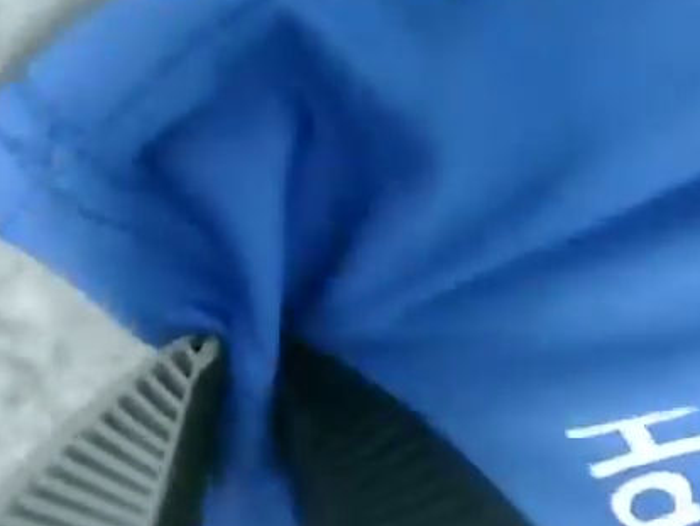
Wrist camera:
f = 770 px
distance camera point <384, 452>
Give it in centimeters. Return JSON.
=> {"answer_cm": 10.2}
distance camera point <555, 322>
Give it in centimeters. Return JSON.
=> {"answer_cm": 13.8}
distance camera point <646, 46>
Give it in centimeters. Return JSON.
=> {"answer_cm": 12.2}
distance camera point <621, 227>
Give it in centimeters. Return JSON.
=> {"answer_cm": 13.4}
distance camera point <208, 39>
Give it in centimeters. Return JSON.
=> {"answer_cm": 11.5}
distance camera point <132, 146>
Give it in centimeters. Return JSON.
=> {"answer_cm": 11.9}
